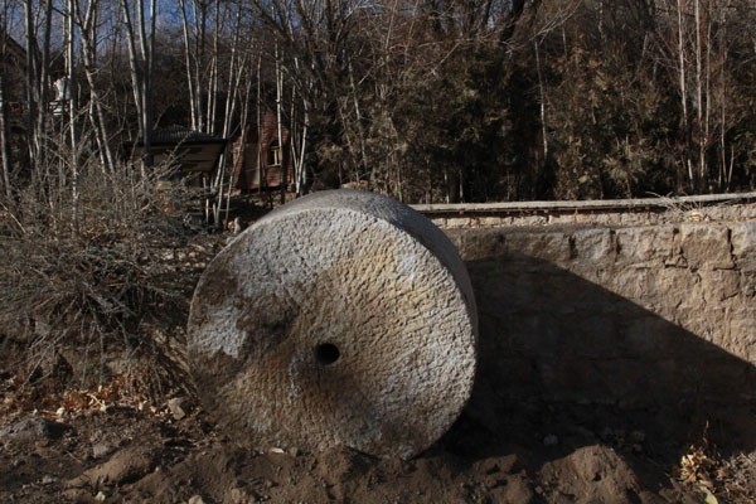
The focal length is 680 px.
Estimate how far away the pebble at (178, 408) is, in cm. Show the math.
Edge pixels: (178, 397), (178, 420)
Real size ≈ 11.5 cm
Size in pixels = 420 − 397 = 23 px
Depth = focal length × real size / size in pixels = 680 × 11.5 / 23 = 340.0 cm
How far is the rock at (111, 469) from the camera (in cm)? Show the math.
Edge pixels: (67, 483), (156, 456)
Real size ≈ 36.9 cm
Size in pixels = √((156 − 67)² + (483 − 456)²) = 93 px
Depth = focal length × real size / size in pixels = 680 × 36.9 / 93 = 269.8 cm
